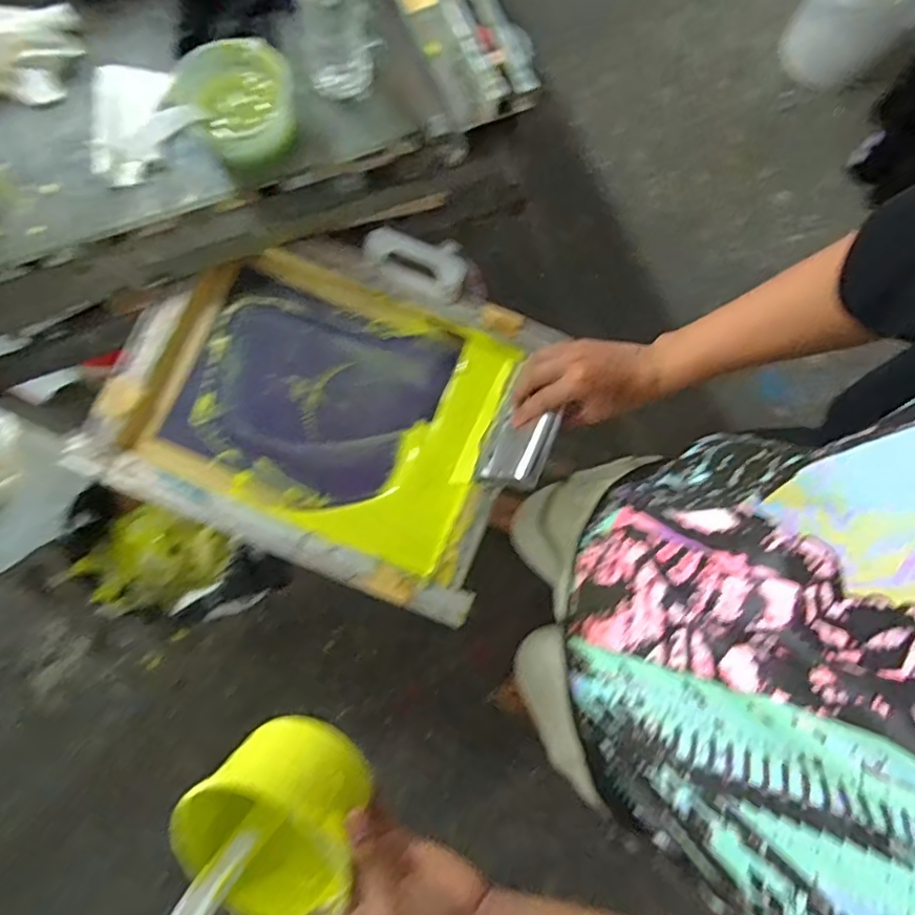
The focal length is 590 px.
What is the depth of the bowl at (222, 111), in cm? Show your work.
Endpoints: (160, 106), (296, 106)
True span: about 14.6 cm
Apparent span = 296 - 160 = 136 px
Distance from the camera = focal length * true span / apparent span = 590 * 14.6 / 136 = 63.3 cm
